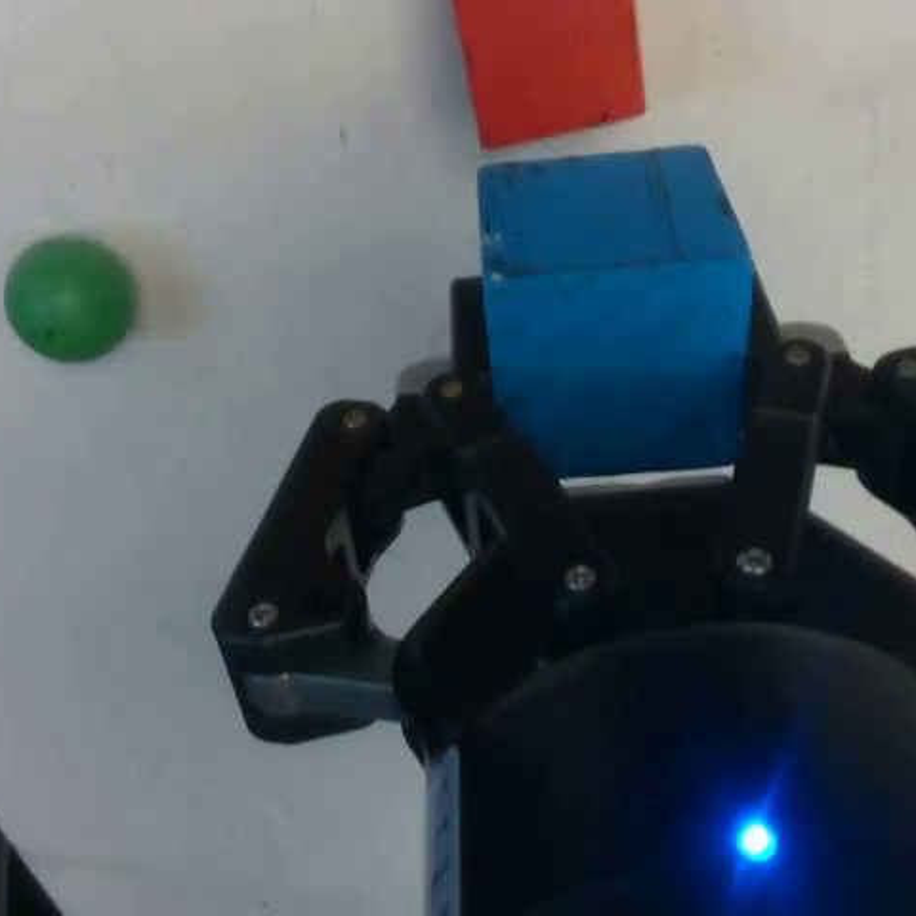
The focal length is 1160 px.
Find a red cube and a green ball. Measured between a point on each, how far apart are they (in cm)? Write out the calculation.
Red cube: pixel (550, 65), depth: about 33.2 cm
Green ball: pixel (71, 296), depth: about 39.3 cm
Difference in the image plane: about 16.7 cm
Depth difference = 39.3 - 33.2 = 6.1 cm
Straight-line distance = sqrt(difference in the image plane^2 + depth difference^2) = sqrt(16.7^2 + 6.1^2) = 17.8 cm
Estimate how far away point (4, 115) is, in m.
0.397
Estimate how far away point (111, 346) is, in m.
0.416
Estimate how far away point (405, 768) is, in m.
0.596
